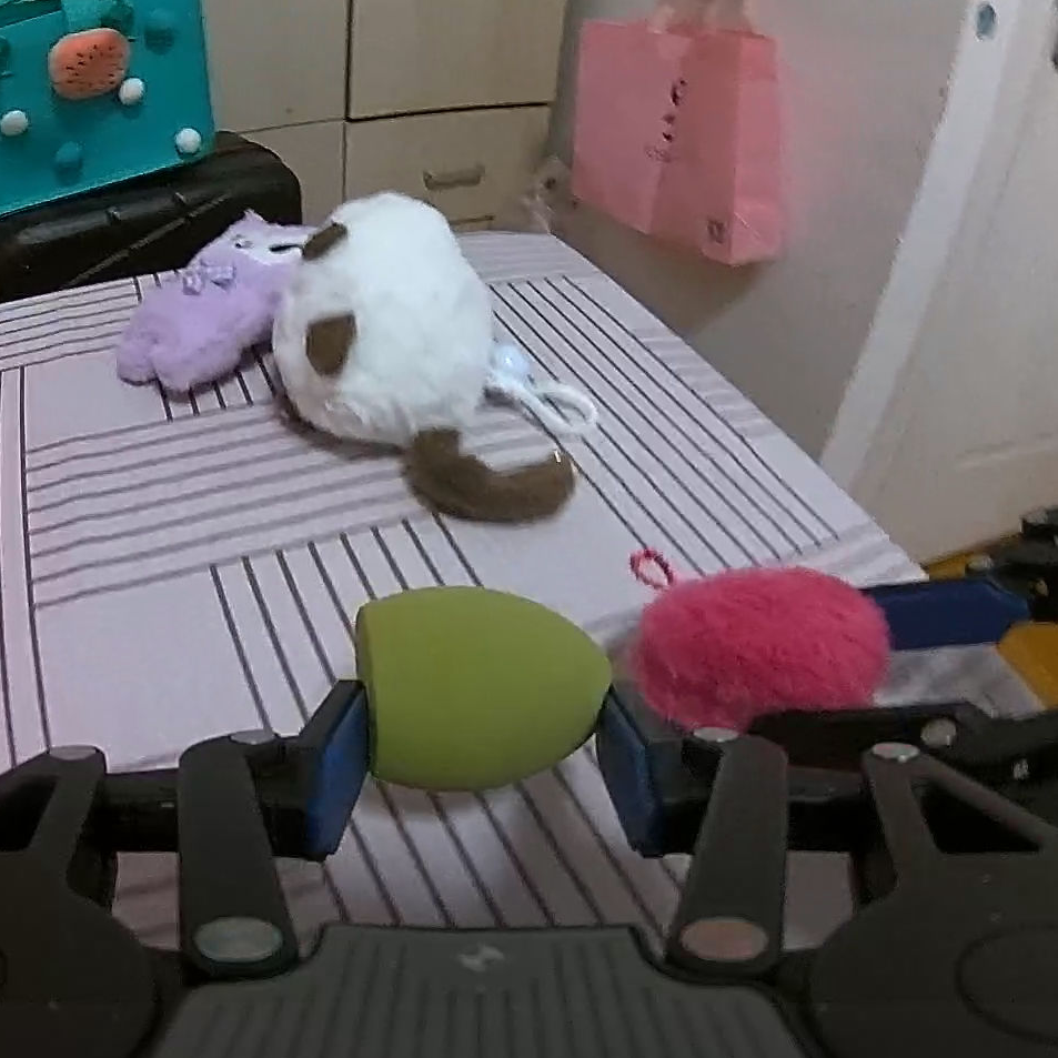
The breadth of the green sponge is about four centimetres.
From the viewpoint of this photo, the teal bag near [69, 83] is sixty-two centimetres away.
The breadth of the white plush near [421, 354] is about seven centimetres.
